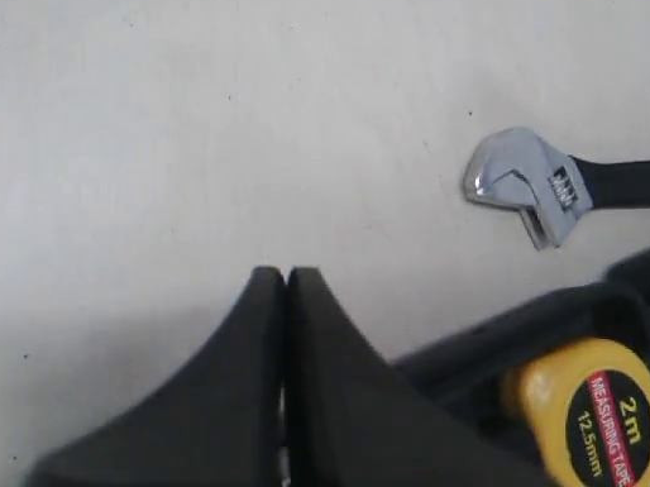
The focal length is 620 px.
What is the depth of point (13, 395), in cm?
17.4
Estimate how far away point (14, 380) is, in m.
0.17
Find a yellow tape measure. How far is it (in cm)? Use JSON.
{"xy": [587, 397], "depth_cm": 20.8}
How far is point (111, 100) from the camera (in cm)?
20.3
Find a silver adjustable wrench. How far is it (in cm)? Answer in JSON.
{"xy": [516, 171], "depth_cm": 26.2}
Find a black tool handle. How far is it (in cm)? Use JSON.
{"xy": [622, 184], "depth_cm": 28.6}
